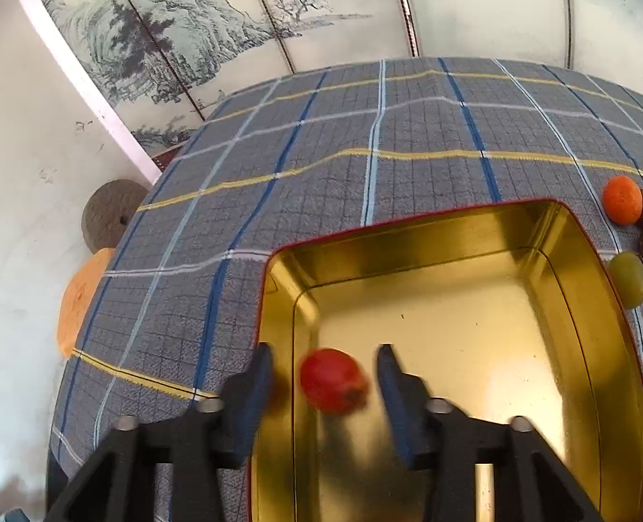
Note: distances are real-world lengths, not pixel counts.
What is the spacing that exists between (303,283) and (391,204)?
93 mm

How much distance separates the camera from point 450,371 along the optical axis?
0.134 meters

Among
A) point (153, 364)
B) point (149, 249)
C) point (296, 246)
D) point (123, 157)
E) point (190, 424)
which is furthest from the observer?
point (123, 157)

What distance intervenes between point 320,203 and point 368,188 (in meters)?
0.041

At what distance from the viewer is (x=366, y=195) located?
224 millimetres

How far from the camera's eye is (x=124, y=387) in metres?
0.179

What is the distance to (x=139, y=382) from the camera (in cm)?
17.9

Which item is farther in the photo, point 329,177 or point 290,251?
point 329,177

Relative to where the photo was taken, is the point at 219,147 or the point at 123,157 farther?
the point at 123,157

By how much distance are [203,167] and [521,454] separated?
410 mm

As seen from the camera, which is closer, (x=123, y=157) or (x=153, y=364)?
(x=153, y=364)

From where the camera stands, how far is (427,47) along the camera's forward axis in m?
0.596

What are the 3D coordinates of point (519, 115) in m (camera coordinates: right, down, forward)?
(0.221, -0.168, 0.239)

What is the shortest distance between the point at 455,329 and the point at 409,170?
0.141 m

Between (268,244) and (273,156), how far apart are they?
14.1cm

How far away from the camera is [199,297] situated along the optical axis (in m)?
0.205

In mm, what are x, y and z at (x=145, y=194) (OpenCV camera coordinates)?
(-956, -373, 1339)

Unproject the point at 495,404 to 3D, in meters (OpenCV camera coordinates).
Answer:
(0.090, 0.073, 0.116)

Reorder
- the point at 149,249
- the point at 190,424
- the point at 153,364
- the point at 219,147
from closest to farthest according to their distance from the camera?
1. the point at 190,424
2. the point at 153,364
3. the point at 149,249
4. the point at 219,147

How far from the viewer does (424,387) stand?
8.3 cm

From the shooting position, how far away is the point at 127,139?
4.032 feet

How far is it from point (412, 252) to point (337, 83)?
36.0 cm

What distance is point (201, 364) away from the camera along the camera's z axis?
18.1cm
